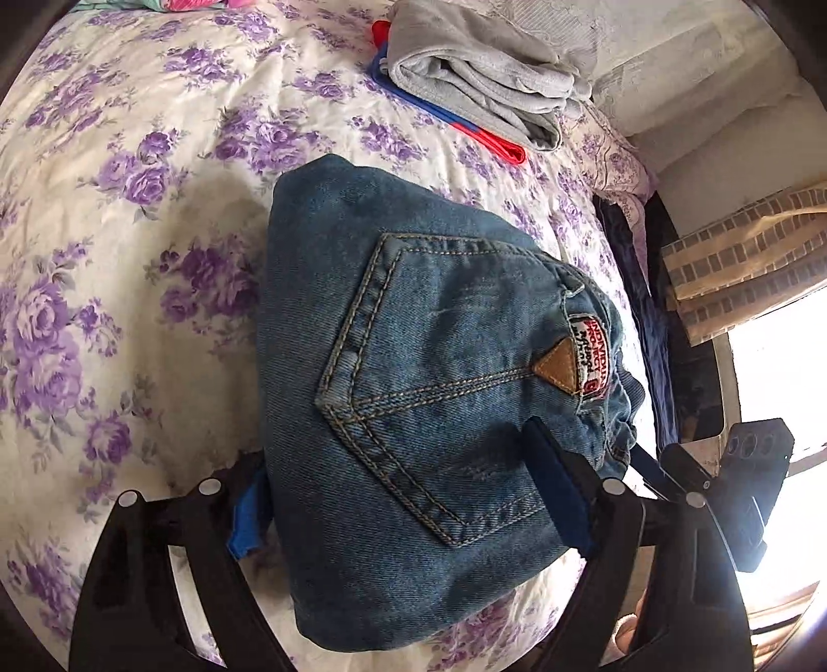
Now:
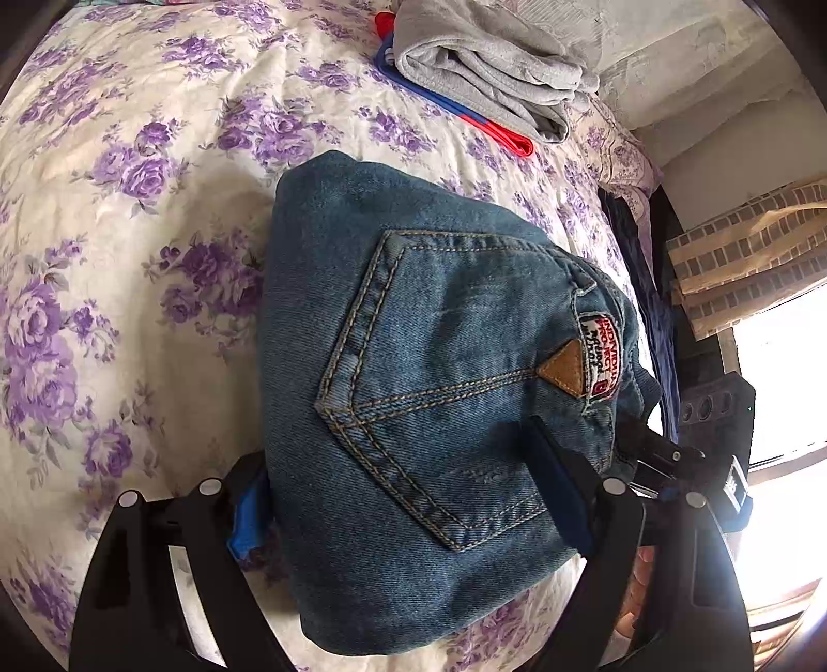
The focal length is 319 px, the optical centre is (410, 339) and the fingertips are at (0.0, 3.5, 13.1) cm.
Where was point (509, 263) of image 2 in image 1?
[501, 266]
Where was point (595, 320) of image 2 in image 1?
[583, 321]
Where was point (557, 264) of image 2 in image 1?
[546, 268]
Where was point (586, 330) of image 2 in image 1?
[576, 331]
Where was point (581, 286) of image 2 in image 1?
[570, 287]
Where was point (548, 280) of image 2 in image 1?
[538, 282]
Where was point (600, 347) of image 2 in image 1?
[589, 347]
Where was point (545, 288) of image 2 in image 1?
[536, 289]
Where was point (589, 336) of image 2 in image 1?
[578, 336]
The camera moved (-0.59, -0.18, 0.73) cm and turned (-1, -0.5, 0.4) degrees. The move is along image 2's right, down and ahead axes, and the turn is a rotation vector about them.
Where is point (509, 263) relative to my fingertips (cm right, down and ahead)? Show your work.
Same point in image 1: (501, 266)
Lens distortion: too large to triangulate
Depth ≈ 11.7 cm
Right of the camera ≈ 3.8 cm
Down from the camera ≈ -2.9 cm
Offset = (right, down, depth) - fingertips = (3.8, -2.9, 11.7) - (0.0, 3.5, 13.1) = (3.8, -6.4, -1.4) cm
If I closed now, would that point be between the fingertips? no
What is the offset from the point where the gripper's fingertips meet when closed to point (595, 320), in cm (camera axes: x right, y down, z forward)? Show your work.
Same point in image 1: (583, 321)
Lens distortion: too large to triangulate
Depth ≈ 12.3 cm
Right of the camera ≈ 8.1 cm
Down from the camera ≈ -0.8 cm
Offset = (right, down, depth) - fingertips = (8.1, -0.8, 12.3) - (0.0, 3.5, 13.1) = (8.1, -4.3, -0.8) cm
If I closed now, would that point be between the fingertips? no
